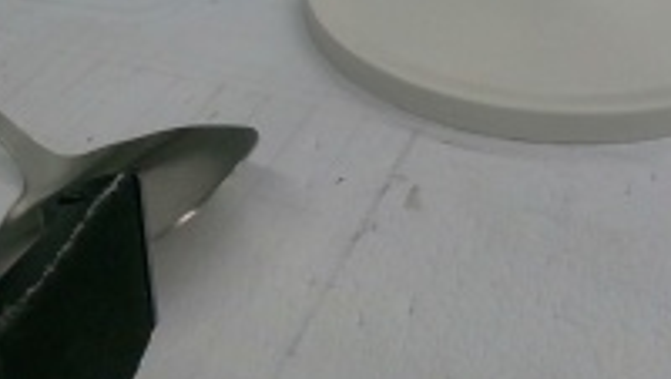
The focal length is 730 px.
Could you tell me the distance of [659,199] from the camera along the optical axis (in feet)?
0.713

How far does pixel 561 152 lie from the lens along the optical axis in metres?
0.236

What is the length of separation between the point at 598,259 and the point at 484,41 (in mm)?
98

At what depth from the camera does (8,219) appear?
0.231 m

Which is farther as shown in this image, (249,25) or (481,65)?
(249,25)

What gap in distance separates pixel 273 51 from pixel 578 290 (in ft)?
0.508

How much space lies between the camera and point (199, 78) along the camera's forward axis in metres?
0.281

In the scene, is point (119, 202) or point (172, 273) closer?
point (119, 202)

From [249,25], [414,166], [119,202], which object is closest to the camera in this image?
[119,202]

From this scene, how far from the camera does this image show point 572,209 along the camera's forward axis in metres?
0.217

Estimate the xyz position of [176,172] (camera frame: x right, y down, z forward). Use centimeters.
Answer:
(-4.7, -0.5, 21.6)

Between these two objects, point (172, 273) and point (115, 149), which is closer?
point (172, 273)

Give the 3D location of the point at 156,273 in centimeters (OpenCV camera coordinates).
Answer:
(-5.2, 2.4, 21.2)

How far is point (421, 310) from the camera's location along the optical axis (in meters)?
0.196

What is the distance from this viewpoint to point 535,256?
8.10 inches

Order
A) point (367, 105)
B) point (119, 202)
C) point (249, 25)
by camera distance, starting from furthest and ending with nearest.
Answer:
point (249, 25) > point (367, 105) > point (119, 202)

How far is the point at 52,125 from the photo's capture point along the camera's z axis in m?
0.268

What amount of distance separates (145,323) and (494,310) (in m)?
0.117

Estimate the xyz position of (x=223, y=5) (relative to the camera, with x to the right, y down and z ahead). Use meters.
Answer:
(-0.049, -0.081, 0.321)

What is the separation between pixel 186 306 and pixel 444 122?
0.350 ft

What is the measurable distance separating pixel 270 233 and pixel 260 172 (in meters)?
0.028

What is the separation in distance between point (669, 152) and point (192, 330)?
15.7 centimetres

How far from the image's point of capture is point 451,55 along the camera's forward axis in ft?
0.855
